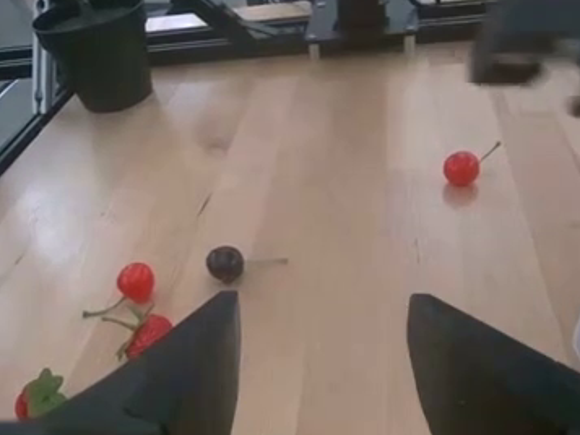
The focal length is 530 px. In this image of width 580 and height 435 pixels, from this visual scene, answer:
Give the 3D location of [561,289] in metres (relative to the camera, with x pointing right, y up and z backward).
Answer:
(0.162, -0.043, -0.315)

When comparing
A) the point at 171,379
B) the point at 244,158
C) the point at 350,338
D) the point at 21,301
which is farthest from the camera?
the point at 244,158

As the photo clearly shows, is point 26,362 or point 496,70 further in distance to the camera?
point 26,362

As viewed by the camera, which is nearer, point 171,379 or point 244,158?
point 171,379

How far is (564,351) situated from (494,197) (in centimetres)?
13.9

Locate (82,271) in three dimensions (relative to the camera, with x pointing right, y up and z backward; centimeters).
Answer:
(-15.7, -4.1, -38.6)

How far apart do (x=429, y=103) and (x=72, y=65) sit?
1.238 feet

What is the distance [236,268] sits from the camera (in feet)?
1.145

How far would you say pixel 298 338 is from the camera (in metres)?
0.313

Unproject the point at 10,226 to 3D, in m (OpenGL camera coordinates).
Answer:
(-0.245, -0.008, -0.449)

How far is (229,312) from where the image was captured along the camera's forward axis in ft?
0.301

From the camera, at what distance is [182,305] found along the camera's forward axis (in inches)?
13.60

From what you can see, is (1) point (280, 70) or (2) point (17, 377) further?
(1) point (280, 70)

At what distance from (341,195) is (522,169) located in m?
0.140

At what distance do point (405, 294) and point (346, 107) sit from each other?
0.257 meters

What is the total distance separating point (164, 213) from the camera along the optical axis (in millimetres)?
432

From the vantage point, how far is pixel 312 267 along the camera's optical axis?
35.8 centimetres

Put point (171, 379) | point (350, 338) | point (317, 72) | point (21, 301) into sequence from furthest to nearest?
point (317, 72) > point (21, 301) > point (350, 338) > point (171, 379)

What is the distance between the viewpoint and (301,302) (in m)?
0.334

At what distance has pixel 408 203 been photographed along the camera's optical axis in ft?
1.305

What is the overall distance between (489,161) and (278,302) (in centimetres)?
21.4

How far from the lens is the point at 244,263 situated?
1.165ft

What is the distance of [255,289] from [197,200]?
0.123 meters
